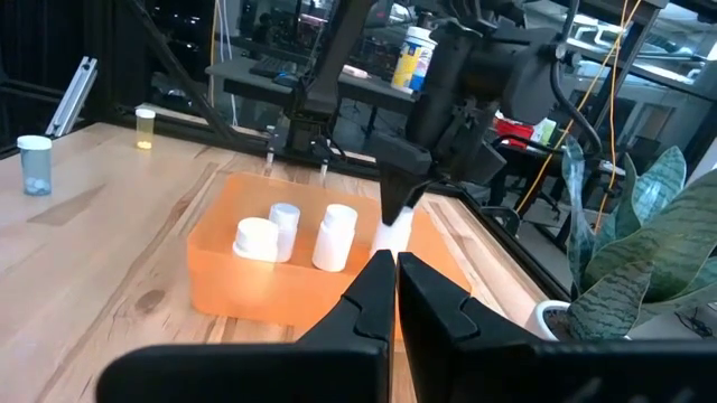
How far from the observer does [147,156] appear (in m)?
0.58

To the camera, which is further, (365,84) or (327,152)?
(365,84)

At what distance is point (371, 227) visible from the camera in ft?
1.62

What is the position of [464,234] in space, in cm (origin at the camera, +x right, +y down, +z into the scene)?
(17.5, 5.6, 63.6)

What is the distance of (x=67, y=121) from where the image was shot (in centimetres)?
57.9

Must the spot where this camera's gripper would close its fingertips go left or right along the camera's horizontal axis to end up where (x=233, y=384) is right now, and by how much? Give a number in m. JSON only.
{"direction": "left", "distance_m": 0.023}

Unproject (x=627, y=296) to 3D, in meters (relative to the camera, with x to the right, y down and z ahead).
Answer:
(0.187, 0.067, 0.256)

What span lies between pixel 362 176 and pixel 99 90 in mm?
508

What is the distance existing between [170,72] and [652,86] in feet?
14.72

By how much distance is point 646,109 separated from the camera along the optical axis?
12.015ft

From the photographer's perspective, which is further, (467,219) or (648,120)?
(648,120)

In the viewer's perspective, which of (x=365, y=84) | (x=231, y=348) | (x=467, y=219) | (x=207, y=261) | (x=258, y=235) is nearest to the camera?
(x=231, y=348)

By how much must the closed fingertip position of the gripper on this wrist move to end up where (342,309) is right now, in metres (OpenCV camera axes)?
(-0.015, 0.002, -0.041)

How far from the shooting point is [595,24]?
3.52m

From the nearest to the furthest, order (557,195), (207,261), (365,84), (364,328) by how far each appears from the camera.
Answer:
(364,328), (207,261), (365,84), (557,195)

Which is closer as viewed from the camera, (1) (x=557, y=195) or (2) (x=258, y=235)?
(2) (x=258, y=235)

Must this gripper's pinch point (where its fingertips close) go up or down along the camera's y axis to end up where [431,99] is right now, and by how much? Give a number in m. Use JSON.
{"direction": "up", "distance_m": 0.119}

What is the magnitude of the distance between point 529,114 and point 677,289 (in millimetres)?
166

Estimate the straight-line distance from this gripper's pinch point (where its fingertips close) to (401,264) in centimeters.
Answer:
1.6

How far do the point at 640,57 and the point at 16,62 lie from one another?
462.8cm

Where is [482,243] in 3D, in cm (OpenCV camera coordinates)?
(20.1, 7.0, 62.0)

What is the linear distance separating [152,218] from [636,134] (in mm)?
4579

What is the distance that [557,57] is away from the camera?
29.1 cm

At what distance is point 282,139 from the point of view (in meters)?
0.77

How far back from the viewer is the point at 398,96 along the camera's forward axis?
1211mm

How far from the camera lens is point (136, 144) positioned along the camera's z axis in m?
0.61

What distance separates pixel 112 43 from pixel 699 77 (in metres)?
4.90
